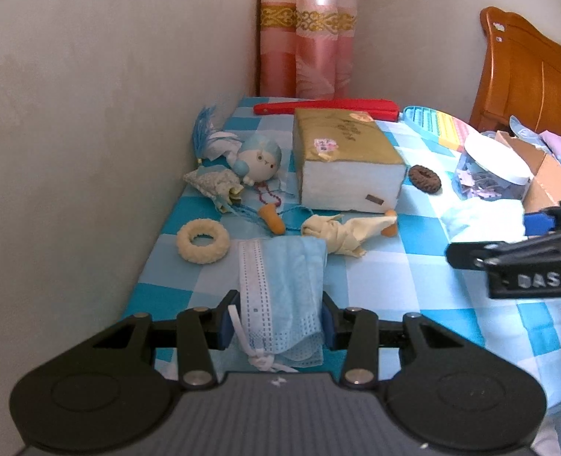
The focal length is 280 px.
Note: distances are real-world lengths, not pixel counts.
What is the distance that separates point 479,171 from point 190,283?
0.33 m

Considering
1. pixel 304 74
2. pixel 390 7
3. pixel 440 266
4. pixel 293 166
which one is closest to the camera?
pixel 440 266

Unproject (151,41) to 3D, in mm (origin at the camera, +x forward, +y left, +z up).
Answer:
(165, 103, 149)

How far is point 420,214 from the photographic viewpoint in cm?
26.7

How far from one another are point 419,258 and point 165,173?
24.6cm

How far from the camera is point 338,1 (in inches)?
18.98

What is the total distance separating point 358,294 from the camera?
194mm

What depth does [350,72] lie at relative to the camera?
636 mm

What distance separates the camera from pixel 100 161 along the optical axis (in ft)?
0.47

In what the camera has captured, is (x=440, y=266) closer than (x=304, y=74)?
Yes

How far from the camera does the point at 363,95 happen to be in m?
1.10

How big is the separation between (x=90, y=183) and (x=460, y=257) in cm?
23.1

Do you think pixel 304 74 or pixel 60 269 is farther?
pixel 304 74

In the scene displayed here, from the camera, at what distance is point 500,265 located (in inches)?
4.05

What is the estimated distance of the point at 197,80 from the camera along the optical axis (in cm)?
28.2

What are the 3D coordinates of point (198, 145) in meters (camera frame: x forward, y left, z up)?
(0.300, 0.095, 0.096)

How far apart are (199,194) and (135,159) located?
99 mm

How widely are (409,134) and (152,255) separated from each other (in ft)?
1.47

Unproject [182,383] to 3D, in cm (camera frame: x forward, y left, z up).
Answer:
(5.7, 2.4, -3.8)

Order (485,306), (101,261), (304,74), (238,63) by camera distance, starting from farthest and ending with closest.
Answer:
1. (304,74)
2. (238,63)
3. (485,306)
4. (101,261)

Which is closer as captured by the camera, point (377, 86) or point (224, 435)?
point (224, 435)

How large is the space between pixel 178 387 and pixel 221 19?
42.6 cm

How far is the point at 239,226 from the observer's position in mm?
244
